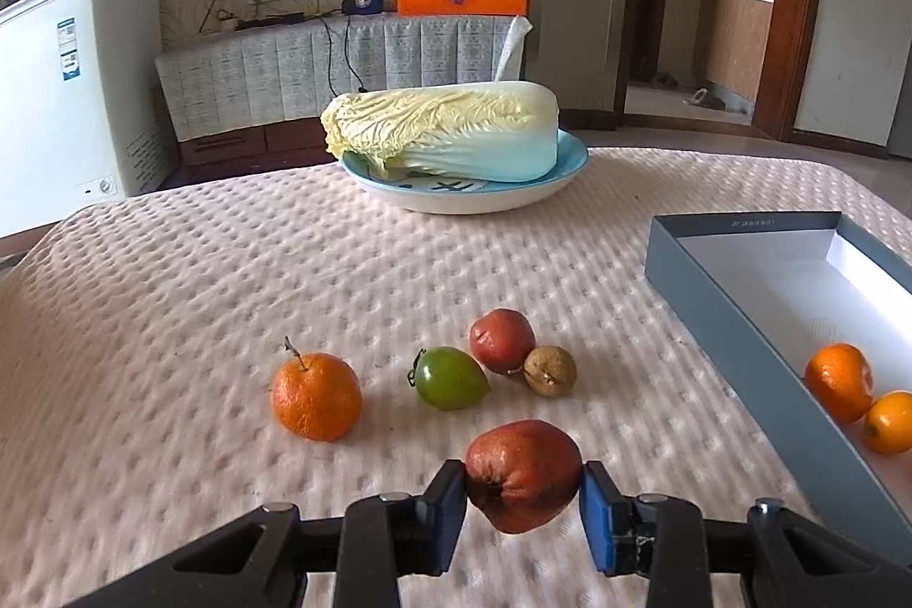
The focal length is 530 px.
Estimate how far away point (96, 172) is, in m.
1.18
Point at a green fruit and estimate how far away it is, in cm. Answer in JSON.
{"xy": [448, 377], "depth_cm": 22.4}
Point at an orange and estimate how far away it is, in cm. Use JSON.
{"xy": [838, 374], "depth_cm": 21.3}
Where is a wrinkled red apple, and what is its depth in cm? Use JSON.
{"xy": [523, 467], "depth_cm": 13.6}
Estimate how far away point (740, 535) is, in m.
0.09
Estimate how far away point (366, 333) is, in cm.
27.3
